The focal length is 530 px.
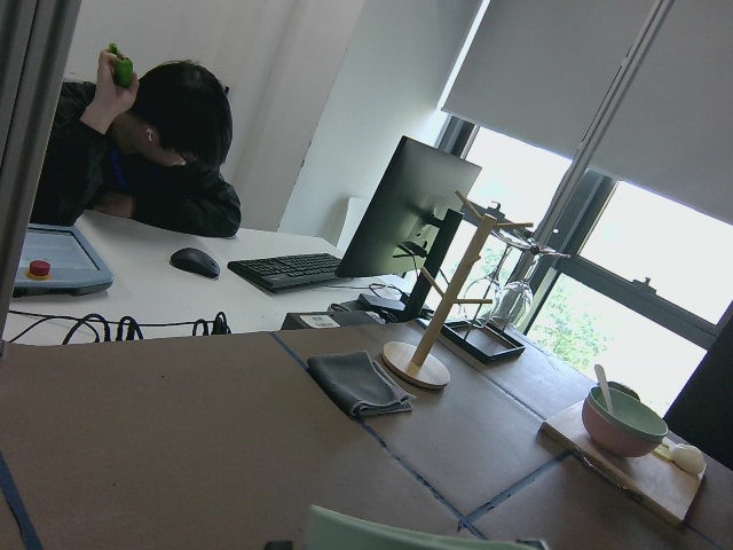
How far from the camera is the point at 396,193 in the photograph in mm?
1088

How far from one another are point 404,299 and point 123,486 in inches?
44.04

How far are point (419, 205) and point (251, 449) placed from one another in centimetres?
77.3

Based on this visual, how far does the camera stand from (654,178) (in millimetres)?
2215

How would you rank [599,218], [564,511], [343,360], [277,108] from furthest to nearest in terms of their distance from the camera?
1. [599,218]
2. [277,108]
3. [343,360]
4. [564,511]

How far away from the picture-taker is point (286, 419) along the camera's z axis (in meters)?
0.639

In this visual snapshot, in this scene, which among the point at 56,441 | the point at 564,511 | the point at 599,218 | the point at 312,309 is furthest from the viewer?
the point at 599,218

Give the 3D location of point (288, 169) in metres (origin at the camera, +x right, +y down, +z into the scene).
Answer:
(-0.359, -0.495, 2.419)

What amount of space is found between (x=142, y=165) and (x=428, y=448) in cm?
97.3

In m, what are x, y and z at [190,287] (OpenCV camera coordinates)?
(-0.362, 0.018, 1.095)

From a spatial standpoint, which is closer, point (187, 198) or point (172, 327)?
point (172, 327)

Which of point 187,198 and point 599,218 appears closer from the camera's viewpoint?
point 187,198

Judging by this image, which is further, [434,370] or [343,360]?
[434,370]

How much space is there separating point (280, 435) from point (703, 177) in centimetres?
216.4

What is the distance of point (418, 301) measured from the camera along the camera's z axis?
130.9 cm

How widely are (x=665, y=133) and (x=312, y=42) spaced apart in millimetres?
1535

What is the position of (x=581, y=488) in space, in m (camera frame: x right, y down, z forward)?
(0.309, 0.304, 0.769)

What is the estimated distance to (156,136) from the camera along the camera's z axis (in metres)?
1.125

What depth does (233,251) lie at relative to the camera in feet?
4.548

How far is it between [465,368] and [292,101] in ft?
5.779

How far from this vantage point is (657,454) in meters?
0.969

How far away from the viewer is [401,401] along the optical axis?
77.5 cm

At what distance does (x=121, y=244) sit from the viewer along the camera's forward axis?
1150mm
